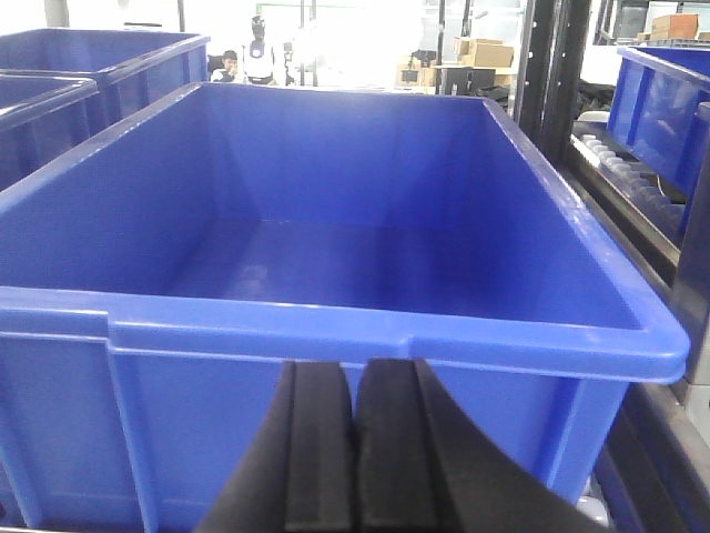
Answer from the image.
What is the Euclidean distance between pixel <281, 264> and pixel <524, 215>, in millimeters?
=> approx 280 mm
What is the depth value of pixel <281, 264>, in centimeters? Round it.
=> I'd estimate 61 cm.
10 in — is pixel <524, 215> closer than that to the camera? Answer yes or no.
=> No
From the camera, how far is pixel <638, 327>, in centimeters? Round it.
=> 24 cm.
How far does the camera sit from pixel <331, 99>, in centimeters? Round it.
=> Roughly 66 cm from the viewpoint.
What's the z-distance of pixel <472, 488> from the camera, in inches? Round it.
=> I'd say 3 in.
